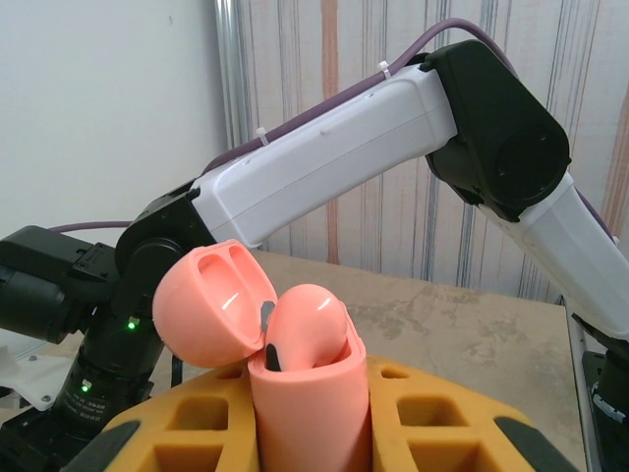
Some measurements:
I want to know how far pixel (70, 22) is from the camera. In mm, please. Depth: 636 mm.
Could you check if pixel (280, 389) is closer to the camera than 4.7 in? yes
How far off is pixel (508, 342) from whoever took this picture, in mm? About 558 mm from the camera.
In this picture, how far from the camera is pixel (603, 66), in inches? Close to 23.3 in.
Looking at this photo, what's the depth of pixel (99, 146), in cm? 71.7 cm or so.
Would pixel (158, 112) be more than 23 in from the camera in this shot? yes
